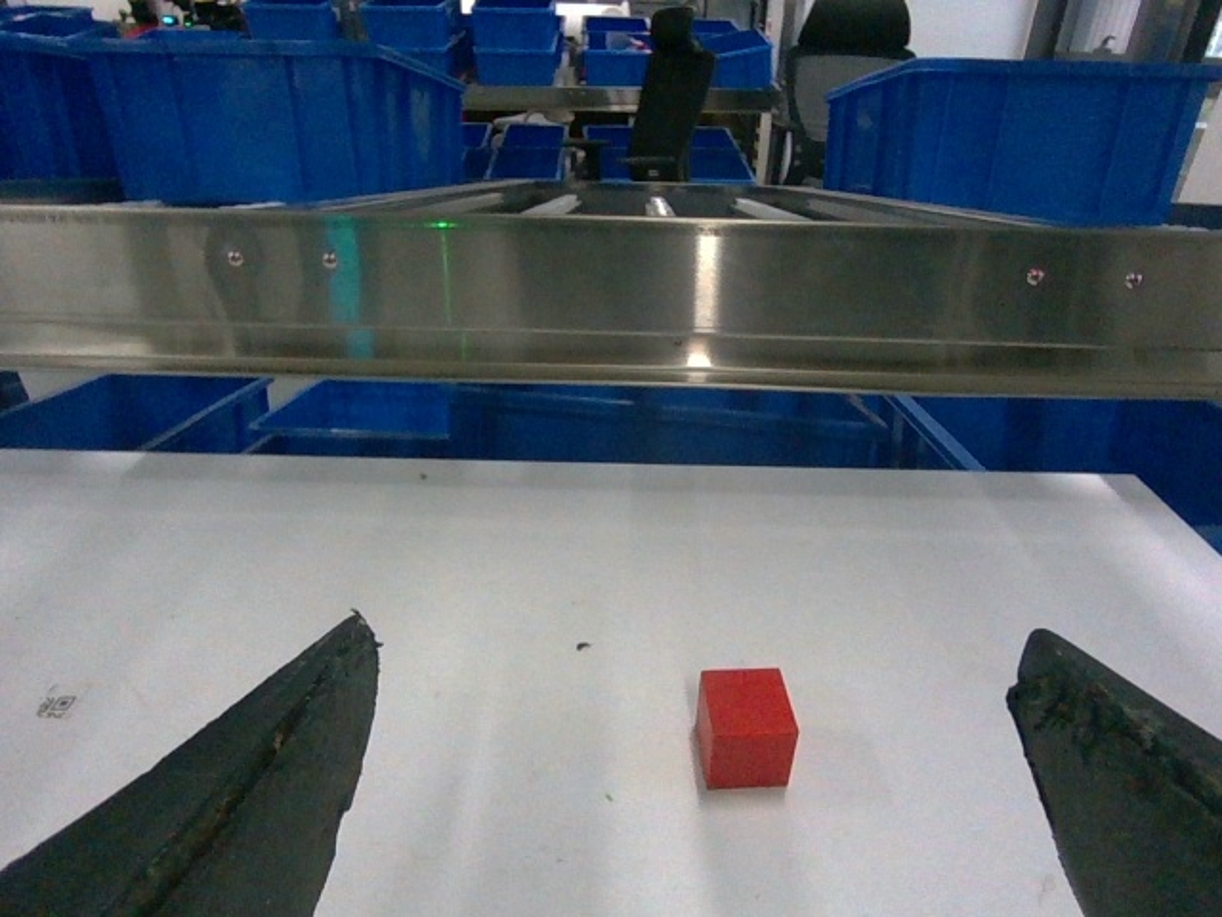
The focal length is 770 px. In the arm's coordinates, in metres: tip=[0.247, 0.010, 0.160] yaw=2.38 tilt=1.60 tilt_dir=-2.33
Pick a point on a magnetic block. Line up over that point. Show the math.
Magnetic block: at (745, 726)
Going straight down, the gripper lands: below the picture
Gap right in the picture: about 0.037 m
Gap up in the picture: about 0.143 m
Picture right, in the arm's axes = (cos(yaw), sin(yaw)) = (cos(2.38), sin(2.38)) = (-0.724, 0.690)
Picture up, in the arm's axes = (-sin(yaw), cos(yaw)) = (-0.690, -0.724)
Move = gap right * picture right + gap up * picture up = 0.037 * (-0.724, 0.690) + 0.143 * (-0.690, -0.724) = (-0.125, -0.078) m
Goal = tip + move = (0.247, 0.010) + (-0.125, -0.078) = (0.122, -0.068) m
Distance to move = sqrt((-0.125)^2 + (-0.078)^2) = 0.147 m
Lined up already (within 0.02 m)? 0.147 >= 0.02, so no
